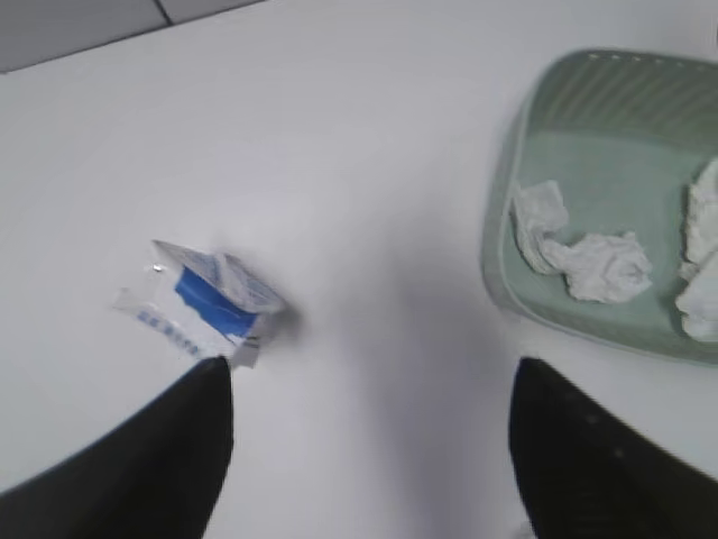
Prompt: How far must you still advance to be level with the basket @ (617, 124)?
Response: 259mm

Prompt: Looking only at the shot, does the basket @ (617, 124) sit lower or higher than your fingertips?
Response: Higher

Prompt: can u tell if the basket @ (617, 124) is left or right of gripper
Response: Right

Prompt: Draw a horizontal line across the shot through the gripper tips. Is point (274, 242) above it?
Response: Yes

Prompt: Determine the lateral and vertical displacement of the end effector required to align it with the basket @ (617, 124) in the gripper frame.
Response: Right by 159mm, then up by 26mm

